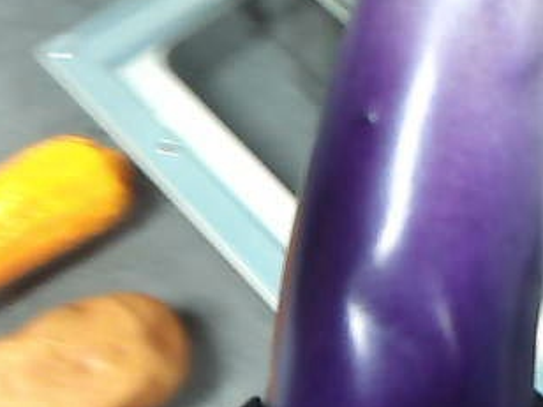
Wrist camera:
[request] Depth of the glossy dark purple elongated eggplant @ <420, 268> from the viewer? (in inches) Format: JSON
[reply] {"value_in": 3.4}
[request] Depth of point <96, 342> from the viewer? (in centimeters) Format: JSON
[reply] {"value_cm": 33.2}
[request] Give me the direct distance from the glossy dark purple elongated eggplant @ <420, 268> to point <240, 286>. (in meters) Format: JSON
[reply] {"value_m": 0.311}
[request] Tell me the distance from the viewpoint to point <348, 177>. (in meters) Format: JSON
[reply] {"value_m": 0.092}
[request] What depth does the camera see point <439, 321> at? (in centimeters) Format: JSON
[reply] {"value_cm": 8.5}
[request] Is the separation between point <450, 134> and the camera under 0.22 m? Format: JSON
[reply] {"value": true}
